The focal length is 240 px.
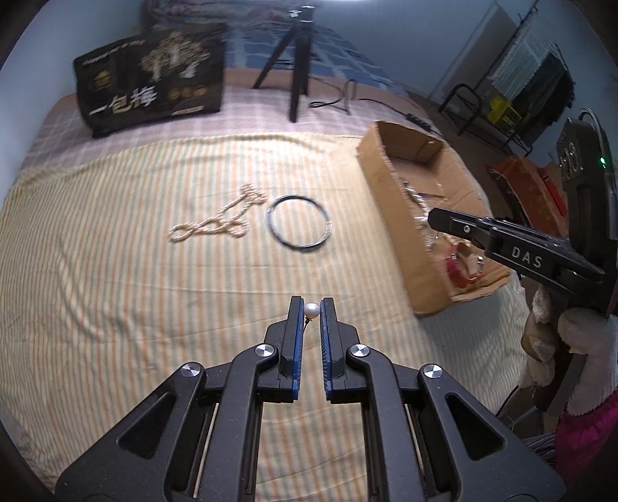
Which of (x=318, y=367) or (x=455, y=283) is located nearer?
(x=318, y=367)

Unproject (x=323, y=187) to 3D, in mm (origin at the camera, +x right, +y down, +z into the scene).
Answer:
(17, -71, 295)

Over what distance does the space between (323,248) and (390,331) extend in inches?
4.53

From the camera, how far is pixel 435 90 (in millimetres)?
1651

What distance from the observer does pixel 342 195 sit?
0.297 m

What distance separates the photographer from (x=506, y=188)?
124.7 cm

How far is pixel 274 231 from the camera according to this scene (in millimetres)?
244

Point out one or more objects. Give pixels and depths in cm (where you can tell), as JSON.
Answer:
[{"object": "pearl earring", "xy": [311, 310]}, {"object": "bed", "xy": [115, 251], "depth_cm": 18.3}]

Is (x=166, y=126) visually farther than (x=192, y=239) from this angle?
Yes

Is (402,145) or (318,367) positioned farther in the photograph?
(402,145)

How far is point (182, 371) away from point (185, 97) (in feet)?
1.178

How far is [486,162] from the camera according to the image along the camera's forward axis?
1455 mm

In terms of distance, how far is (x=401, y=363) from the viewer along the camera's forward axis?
0.712ft

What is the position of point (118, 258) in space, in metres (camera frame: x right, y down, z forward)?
(-0.191, 0.015, 0.181)

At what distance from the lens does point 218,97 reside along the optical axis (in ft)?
0.976

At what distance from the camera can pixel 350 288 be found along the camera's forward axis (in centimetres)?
24.1

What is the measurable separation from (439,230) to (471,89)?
6.555ft

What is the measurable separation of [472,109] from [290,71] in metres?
1.742
